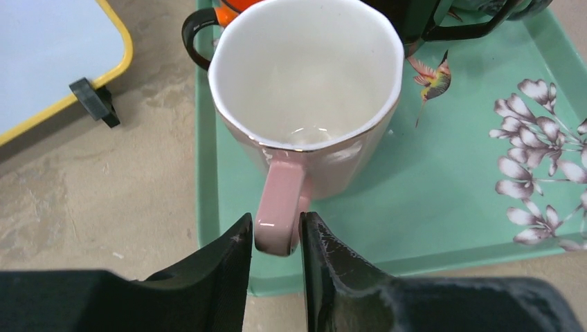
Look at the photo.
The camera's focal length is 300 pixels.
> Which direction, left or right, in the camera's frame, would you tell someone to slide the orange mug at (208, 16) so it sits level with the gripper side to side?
right
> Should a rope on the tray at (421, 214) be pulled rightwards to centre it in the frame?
no
